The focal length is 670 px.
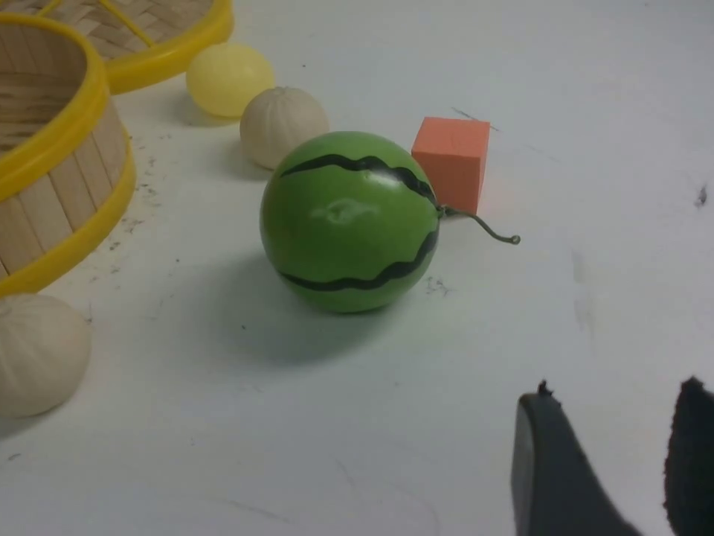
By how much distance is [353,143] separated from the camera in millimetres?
260

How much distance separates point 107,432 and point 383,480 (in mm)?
109

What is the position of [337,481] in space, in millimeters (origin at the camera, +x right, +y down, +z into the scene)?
(-7, 76, 238)

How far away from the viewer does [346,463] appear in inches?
9.56

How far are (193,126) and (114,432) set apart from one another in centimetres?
22.4

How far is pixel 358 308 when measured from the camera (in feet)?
0.910

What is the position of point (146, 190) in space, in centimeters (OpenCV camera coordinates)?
(-11.7, -4.3, 37.6)

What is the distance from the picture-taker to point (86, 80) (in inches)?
13.21

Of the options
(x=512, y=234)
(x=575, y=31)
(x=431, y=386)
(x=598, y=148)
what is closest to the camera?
(x=431, y=386)

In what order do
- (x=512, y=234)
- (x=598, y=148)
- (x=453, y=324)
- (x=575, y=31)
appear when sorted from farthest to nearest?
(x=575, y=31) → (x=598, y=148) → (x=512, y=234) → (x=453, y=324)

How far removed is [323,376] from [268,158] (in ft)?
0.479

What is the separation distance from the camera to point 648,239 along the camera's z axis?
31.9 centimetres

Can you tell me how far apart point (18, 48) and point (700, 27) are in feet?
1.465

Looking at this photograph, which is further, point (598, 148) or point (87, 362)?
point (598, 148)

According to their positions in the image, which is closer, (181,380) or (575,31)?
(181,380)

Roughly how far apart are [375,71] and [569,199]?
178 mm

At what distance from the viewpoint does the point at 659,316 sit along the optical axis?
0.931 feet

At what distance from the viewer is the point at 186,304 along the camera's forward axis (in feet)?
1.008

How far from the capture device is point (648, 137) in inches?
14.94

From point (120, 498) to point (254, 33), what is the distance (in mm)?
382

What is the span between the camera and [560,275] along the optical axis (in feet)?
1.003

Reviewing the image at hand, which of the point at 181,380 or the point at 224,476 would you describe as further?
the point at 181,380

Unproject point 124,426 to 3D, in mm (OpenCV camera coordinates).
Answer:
(-90, 61, 261)
